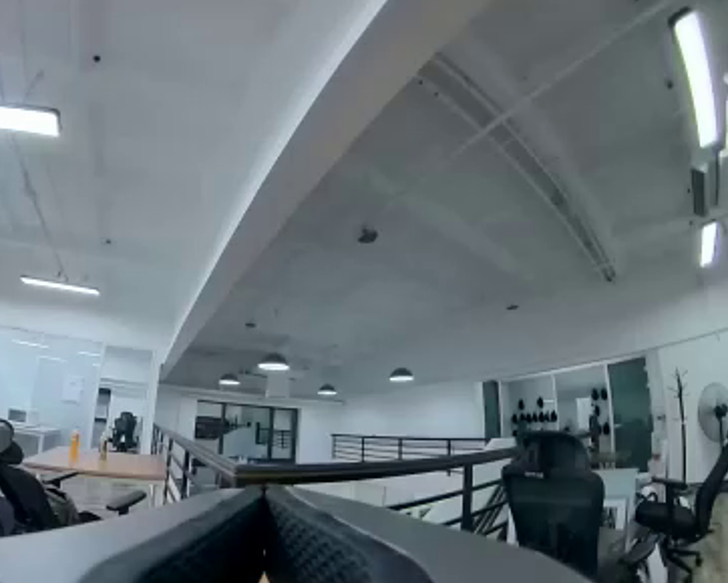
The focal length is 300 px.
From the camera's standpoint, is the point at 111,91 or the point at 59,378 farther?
the point at 59,378

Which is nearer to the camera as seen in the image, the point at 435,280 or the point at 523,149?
the point at 523,149

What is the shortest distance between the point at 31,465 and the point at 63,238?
3.575 m

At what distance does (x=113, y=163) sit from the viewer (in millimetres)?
2352

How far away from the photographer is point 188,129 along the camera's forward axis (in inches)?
90.72

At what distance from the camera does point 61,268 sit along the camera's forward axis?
3.406 meters

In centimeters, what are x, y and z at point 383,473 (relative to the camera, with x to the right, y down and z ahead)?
(13.3, 87.4, 135.3)

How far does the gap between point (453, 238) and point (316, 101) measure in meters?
3.297

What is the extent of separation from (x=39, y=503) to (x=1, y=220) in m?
4.408

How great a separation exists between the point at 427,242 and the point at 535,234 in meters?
1.412

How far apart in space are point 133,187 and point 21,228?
2146 millimetres

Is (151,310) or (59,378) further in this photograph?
(151,310)

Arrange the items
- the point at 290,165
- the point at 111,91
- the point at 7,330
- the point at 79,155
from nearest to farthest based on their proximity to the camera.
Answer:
the point at 290,165
the point at 111,91
the point at 79,155
the point at 7,330

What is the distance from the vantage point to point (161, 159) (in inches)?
98.46

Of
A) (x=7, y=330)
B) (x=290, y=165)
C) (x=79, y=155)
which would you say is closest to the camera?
(x=290, y=165)

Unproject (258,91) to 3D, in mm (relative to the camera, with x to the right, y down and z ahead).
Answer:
(-744, -1647, 2177)

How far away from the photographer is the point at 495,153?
2.851m

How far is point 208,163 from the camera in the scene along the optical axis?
2.670m

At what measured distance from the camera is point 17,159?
177.2 centimetres

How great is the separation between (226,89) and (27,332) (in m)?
4.770

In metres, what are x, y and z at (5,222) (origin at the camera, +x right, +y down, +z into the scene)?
(-4.695, -1.238, 2.305)

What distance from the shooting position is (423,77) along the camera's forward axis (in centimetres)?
208.4

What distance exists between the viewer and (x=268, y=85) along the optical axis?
2.149 meters
